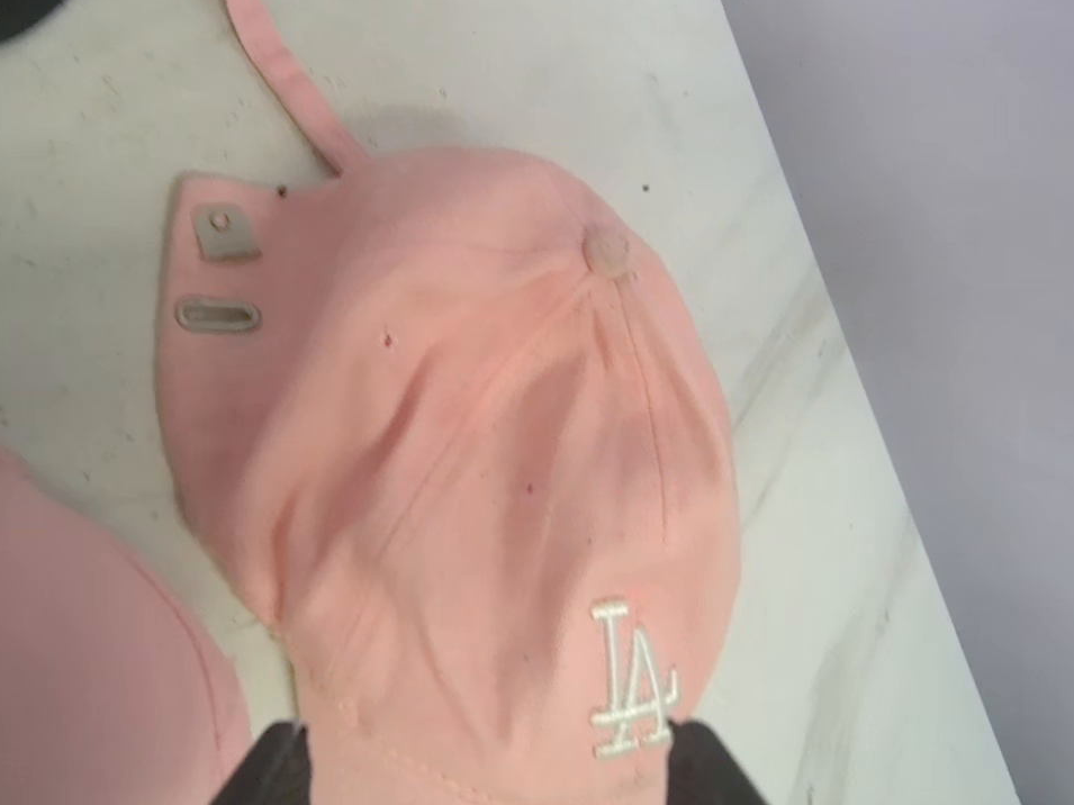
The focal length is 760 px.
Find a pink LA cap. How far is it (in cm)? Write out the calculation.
Location: (443, 399)
Opposite edges: (173, 467), (731, 460)
Size in the image = √((731 - 173)² + (467 - 460)²) = 558 px
Real size ≈ 16.9 cm
Distance from the camera = focal length · real size / size in the image = 760 · 16.9 / 558 = 23.0 cm
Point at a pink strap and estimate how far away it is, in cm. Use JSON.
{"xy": [279, 68], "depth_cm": 28.3}
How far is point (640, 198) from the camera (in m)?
0.392
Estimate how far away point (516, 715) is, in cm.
19.9
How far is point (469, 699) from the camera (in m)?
0.198
